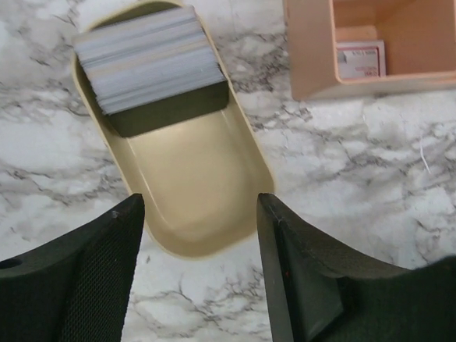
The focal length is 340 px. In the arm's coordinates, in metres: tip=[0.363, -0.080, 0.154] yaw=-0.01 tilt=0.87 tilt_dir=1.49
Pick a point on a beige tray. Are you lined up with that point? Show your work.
Beige tray: pixel (192, 162)
Where the gripper would land, going straight down: (192, 180)
Error right in the picture ≈ 0.000 m
Error up in the picture ≈ 0.015 m
Picture right, in the arm's axes = (cos(yaw), sin(yaw)) = (cos(-0.01), sin(-0.01)) = (1.000, -0.010)
Picture up, in the arm's axes = (-sin(yaw), cos(yaw)) = (0.010, 1.000)
Move = error right × picture right + error up × picture up = 0.000 × (1.000, -0.010) + 0.015 × (0.010, 1.000) = (0.000, 0.015) m
New position = tip + move = (0.363, -0.080) + (0.000, 0.015) = (0.363, -0.065) m
Distance to move = √(0.000² + 0.015²) = 0.015 m
Lined up (within 0.02 m)? 0.015 < 0.02, so yes
